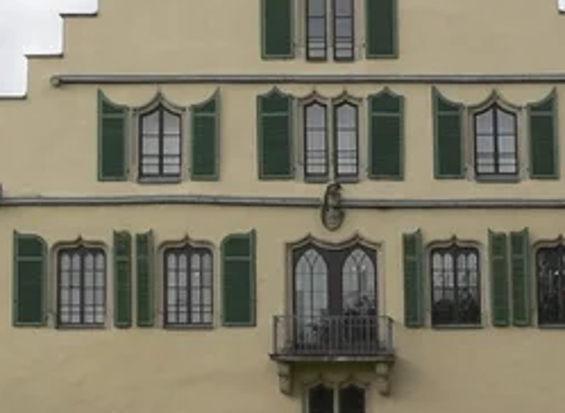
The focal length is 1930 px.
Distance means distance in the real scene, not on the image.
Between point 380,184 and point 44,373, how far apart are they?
23.9ft

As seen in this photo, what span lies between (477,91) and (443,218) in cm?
259

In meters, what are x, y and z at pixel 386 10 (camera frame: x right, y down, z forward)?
(2.03, -3.83, 37.63)

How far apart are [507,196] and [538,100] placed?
1966 millimetres

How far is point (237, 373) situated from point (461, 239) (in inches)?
196

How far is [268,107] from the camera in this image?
3734cm

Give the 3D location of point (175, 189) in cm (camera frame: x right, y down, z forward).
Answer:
(-204, -33, 3730)

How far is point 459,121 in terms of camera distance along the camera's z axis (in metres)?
37.3

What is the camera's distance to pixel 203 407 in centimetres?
3668

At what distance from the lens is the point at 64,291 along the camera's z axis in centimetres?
3718

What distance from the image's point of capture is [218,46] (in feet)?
123

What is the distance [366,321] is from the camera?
3667 centimetres

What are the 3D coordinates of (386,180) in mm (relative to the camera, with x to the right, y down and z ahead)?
(2008, -502, 37194)

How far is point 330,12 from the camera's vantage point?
37.7 metres

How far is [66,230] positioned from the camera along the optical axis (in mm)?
37220

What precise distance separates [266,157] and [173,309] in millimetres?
3403

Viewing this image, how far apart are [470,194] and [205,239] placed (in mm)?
5164

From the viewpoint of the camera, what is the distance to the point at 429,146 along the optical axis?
122 feet
